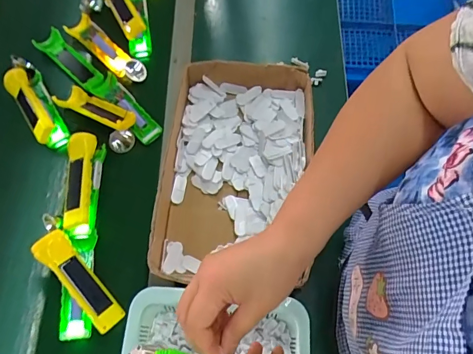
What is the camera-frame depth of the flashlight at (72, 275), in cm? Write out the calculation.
Opposite edges: (42, 236), (117, 323)
Physical size across the view ≈ 17.0 cm
Size in the image = √((117 - 42)² + (323 - 236)²) = 115 px
Focal length ≈ 390 px
Depth = focal length × physical size / size in the image = 390 × 17.0 / 115 = 57.7 cm
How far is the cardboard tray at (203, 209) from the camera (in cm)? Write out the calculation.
Opposite edges: (228, 61), (186, 283)
Physical size across the view ≈ 37.0 cm
Size in the image = √((228 - 186)² + (283 - 61)²) = 226 px
Depth = focal length × physical size / size in the image = 390 × 37.0 / 226 = 63.8 cm
